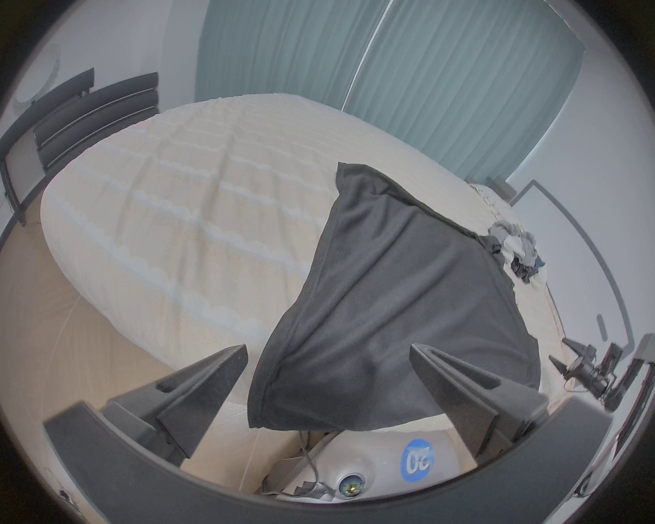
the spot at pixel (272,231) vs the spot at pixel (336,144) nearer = the spot at pixel (272,231)
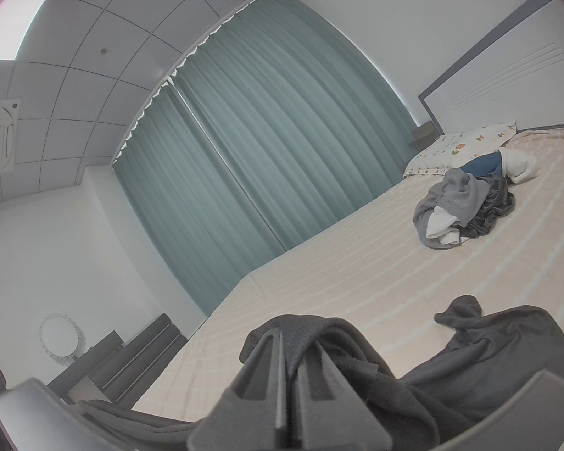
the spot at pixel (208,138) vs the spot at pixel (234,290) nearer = the spot at pixel (234,290)
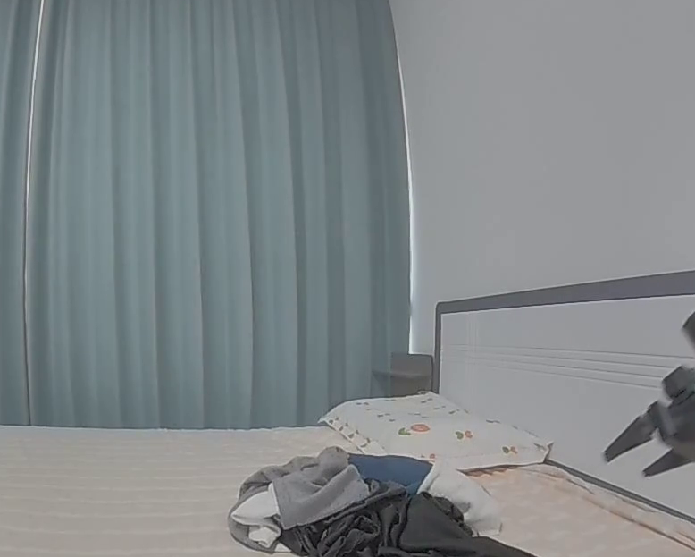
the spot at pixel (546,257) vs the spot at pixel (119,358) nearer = the spot at pixel (546,257)
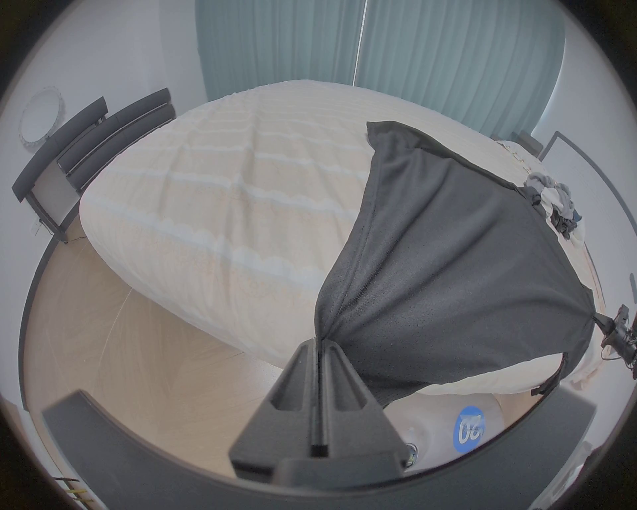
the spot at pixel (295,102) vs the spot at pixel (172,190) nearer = the spot at pixel (172,190)
